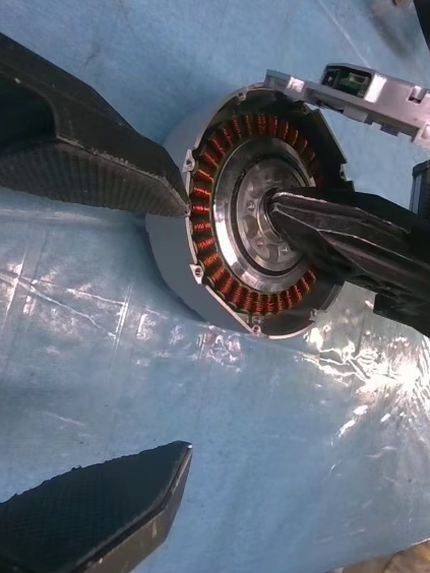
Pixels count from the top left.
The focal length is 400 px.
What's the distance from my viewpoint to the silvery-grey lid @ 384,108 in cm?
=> 10.4
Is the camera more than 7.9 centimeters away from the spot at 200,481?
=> Yes.
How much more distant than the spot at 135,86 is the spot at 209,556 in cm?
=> 3.4
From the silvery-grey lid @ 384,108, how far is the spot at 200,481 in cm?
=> 15.3
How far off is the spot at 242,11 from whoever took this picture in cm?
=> 17.1
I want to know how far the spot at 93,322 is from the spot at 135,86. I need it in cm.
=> 8.5
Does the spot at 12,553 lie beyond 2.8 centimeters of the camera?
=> Yes.
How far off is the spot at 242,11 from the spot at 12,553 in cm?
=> 19.9
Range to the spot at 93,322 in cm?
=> 13.5
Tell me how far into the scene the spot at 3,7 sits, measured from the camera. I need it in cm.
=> 11.5
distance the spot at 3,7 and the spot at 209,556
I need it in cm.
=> 21.9
